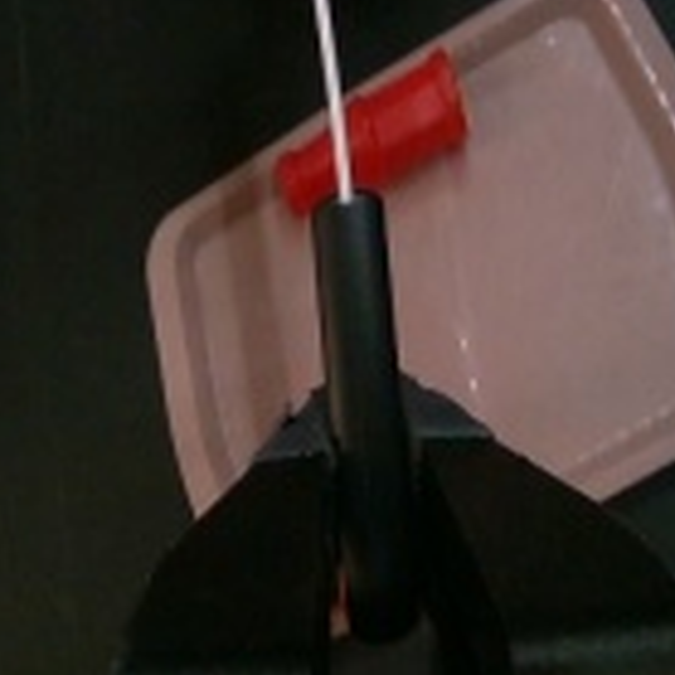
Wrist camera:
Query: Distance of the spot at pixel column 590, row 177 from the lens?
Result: 0.30 metres.
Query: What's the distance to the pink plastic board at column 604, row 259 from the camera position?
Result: 0.30 metres.
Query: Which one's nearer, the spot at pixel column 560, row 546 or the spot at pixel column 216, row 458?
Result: The spot at pixel column 560, row 546.
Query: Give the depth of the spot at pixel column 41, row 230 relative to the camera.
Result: 0.36 metres.
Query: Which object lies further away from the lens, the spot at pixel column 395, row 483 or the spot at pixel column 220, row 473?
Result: The spot at pixel column 220, row 473.
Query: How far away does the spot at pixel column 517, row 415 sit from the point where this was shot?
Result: 0.30 metres.
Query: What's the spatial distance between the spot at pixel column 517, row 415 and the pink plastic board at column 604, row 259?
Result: 0.06 metres.
